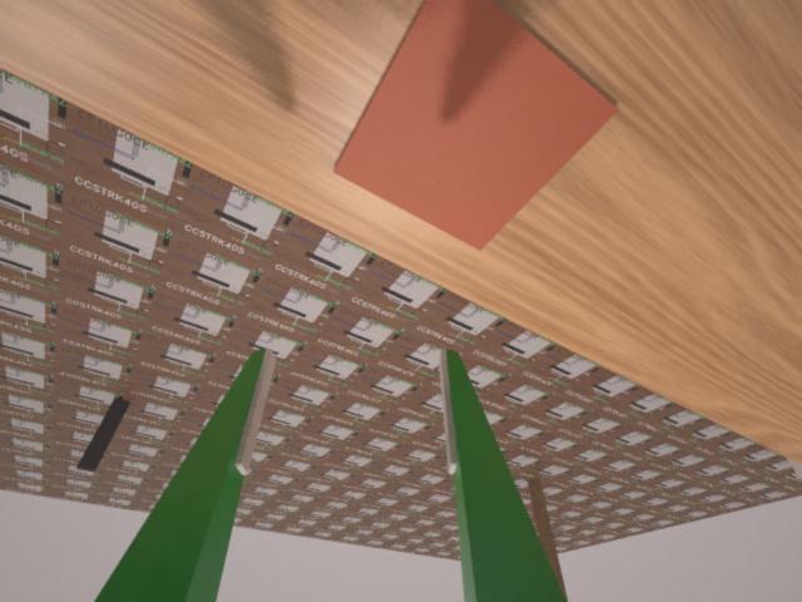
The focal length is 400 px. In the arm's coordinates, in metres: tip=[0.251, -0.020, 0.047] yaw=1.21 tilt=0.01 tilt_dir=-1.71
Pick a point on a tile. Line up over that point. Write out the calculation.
Tile: pixel (470, 121)
Where the gripper would land: (372, 195)
Error right in the image: about 0.034 m
Error up in the image: about 0.030 m
Image right, in the arm's axes = (cos(yaw), sin(yaw)) = (cos(1.21), sin(1.21)) = (0.353, 0.936)
Image up, in the arm's axes = (-sin(yaw), cos(yaw)) = (-0.936, 0.353)
Move = error right * image right + error up * image up = 0.034 * (0.353, 0.936) + 0.030 * (-0.936, 0.353) = (-0.016, 0.042) m
New position = tip + move = (0.251, -0.020) + (-0.016, 0.042) = (0.235, 0.022) m
Distance to move = sqrt((-0.016)^2 + 0.042^2) = 0.045 m
Lined up already (within 0.02 m)? 0.045 >= 0.02, so no
